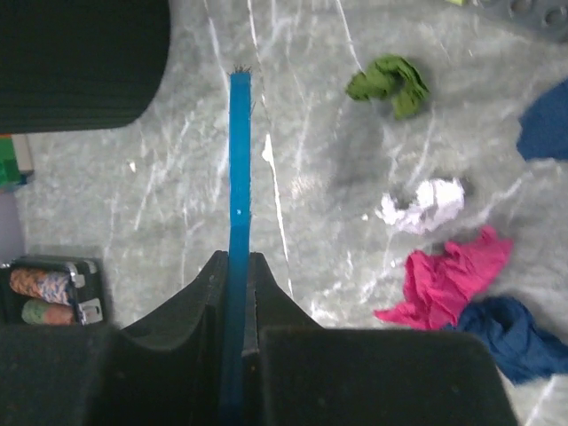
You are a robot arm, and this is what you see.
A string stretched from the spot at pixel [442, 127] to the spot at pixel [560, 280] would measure 0.103m.
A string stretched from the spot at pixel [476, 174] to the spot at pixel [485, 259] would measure 0.051m.
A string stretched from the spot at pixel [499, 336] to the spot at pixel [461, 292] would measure 0.033m.
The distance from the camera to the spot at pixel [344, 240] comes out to 0.277m.
